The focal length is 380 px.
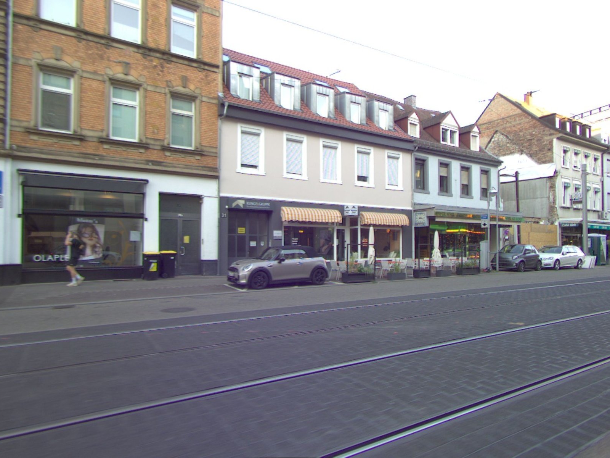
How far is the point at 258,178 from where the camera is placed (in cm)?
1762

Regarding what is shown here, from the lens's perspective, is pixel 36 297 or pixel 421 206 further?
pixel 421 206

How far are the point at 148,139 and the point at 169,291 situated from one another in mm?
6929

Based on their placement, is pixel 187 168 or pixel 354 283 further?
pixel 187 168

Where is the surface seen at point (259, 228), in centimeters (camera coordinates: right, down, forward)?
(-236, -5, 1929)

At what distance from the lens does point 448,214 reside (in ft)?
74.5

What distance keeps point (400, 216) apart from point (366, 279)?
26.7 feet

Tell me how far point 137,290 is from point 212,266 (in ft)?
16.7

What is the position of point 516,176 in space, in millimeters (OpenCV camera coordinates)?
(19470, -4644, 35448)

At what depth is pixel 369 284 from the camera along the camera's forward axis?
12.8 metres

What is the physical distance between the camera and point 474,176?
2700 centimetres

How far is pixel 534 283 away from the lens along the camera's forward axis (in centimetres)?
1232

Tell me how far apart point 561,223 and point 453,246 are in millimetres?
14958

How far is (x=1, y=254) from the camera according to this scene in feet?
39.9

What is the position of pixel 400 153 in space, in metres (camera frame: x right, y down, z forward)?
(5.74, -4.37, 22.90)

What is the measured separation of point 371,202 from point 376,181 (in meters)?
1.27

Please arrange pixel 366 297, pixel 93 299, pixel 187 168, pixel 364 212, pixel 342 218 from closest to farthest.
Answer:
pixel 366 297, pixel 93 299, pixel 187 168, pixel 364 212, pixel 342 218

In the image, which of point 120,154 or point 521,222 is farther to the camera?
point 521,222

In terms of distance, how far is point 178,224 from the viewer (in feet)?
52.0

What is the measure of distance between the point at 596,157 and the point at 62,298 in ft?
149

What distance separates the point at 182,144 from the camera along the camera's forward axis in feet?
52.1

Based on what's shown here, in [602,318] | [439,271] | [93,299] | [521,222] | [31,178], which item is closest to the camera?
[602,318]

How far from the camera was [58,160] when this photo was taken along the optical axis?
13.2 metres
